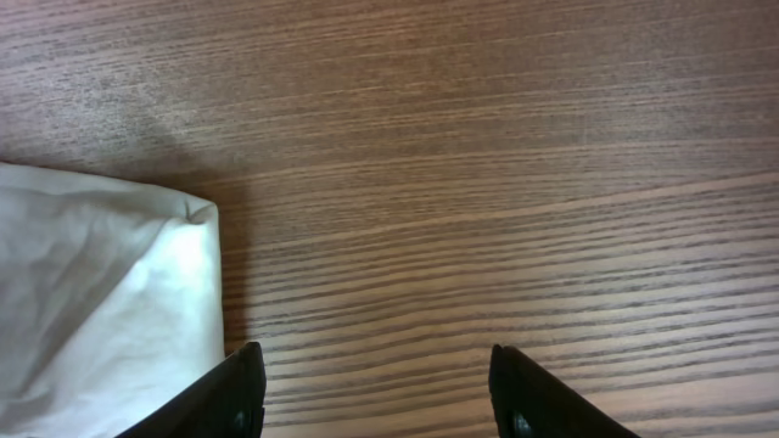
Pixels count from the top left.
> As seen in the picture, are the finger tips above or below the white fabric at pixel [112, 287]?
Below
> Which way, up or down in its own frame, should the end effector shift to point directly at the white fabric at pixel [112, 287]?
Down
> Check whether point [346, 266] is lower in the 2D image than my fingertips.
No
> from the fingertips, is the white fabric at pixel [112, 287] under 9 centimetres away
No
